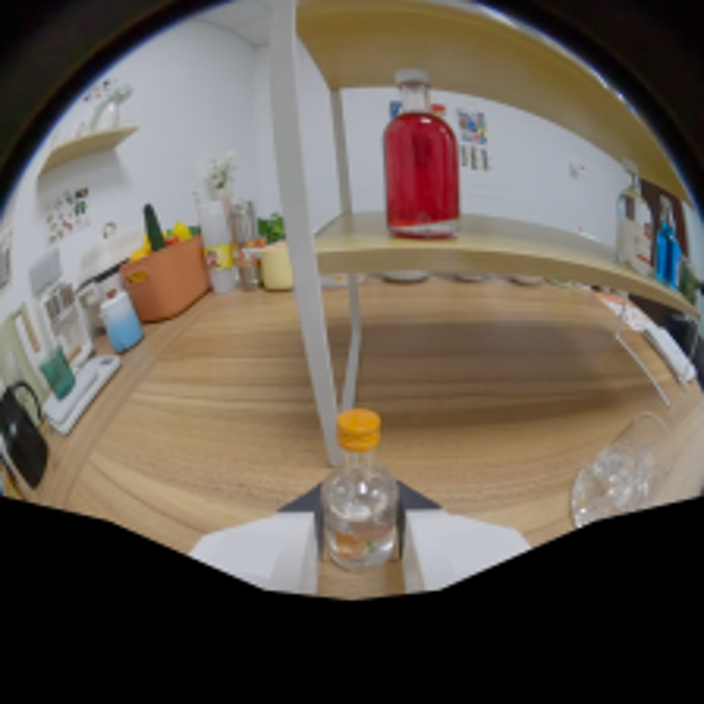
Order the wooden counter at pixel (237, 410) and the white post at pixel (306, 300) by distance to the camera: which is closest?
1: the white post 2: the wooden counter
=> 1
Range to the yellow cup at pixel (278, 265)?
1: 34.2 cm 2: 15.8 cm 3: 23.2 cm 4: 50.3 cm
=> 4
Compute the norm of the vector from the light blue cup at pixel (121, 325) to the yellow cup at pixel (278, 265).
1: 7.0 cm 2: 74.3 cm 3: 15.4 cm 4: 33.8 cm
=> 4
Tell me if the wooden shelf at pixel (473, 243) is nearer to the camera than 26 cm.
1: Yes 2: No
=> 1
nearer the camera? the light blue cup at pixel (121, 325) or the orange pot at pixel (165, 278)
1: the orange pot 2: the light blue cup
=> 2
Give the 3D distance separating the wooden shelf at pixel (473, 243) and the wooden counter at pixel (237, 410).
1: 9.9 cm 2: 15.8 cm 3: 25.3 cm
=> 3
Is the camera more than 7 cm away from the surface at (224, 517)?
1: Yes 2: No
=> 1
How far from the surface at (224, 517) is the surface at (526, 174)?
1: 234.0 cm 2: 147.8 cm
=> 1
